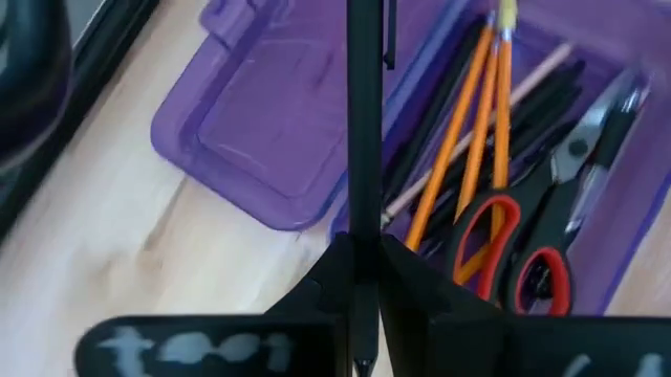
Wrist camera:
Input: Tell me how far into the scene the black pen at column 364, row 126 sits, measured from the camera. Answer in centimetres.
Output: Depth: 8.9 cm.
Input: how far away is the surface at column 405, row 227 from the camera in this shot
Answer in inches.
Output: The depth is 8.3 in.
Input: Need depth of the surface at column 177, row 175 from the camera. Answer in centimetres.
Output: Close to 23.7 cm.
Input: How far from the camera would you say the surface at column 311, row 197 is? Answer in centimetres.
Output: I'd say 20.8 cm.
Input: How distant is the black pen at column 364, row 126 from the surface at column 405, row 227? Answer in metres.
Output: Roughly 0.134 m in a straight line.
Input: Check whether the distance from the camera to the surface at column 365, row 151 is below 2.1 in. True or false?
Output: False.
